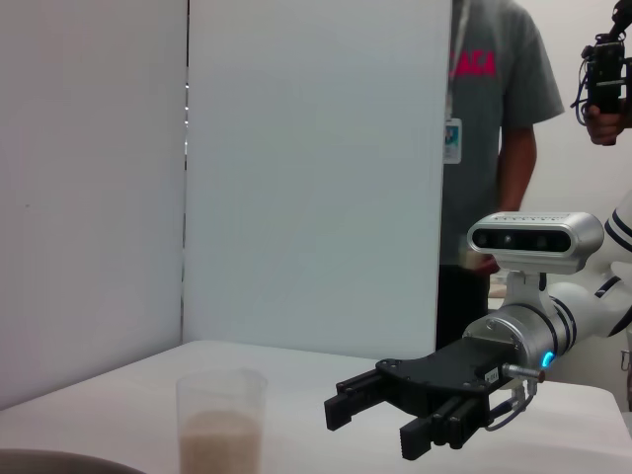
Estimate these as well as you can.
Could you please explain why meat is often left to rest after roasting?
Resting lets the juices settle back through the meat, so less is lost when it is carved.
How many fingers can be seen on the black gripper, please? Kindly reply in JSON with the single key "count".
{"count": 2}
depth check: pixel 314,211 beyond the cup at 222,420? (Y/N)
Y
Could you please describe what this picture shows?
A robot arm with a black gripper and a mounted camera reaches over a white table with a clear cup on it, while someone in a grey T-shirt stands behind white panels.
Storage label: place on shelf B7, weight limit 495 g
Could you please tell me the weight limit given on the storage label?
495 g
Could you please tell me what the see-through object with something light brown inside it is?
It is a clear cup.
